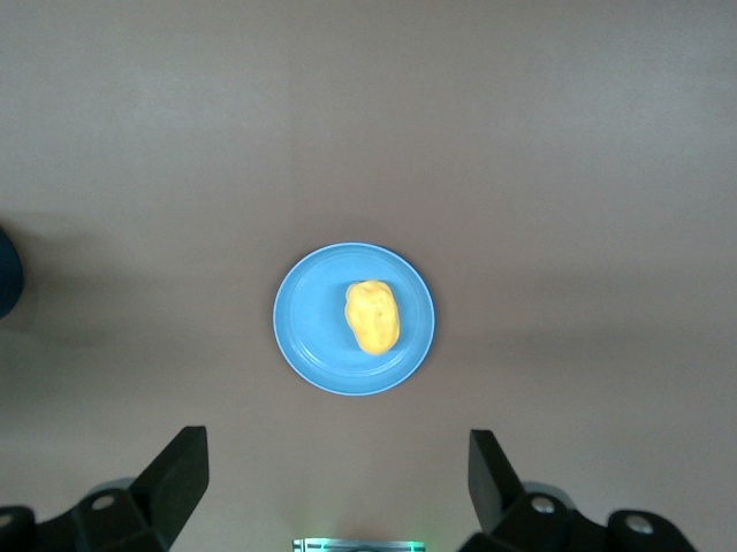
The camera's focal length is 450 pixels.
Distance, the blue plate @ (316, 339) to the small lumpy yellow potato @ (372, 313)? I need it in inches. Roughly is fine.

4 in

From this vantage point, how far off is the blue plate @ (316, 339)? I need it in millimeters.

568 mm

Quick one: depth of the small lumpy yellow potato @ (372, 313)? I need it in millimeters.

509 mm

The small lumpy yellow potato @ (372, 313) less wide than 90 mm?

yes

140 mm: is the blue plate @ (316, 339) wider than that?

yes

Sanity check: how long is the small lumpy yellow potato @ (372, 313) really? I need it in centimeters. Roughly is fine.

9 cm

